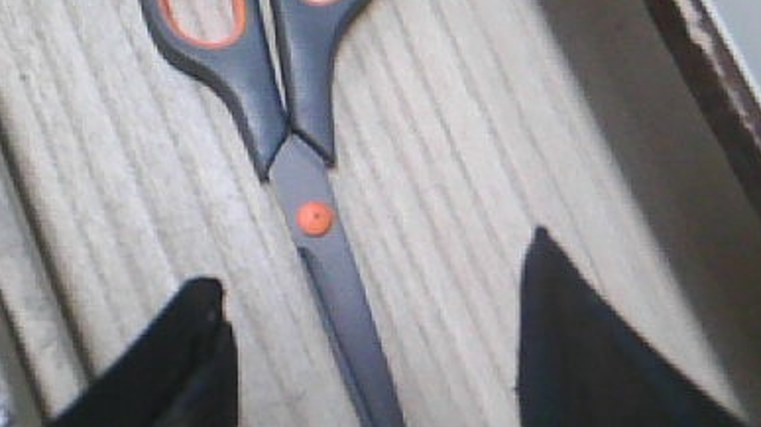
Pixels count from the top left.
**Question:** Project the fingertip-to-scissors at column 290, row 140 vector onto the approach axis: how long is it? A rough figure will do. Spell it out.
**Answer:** fifteen centimetres

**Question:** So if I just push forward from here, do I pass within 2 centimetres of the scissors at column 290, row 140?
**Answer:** no

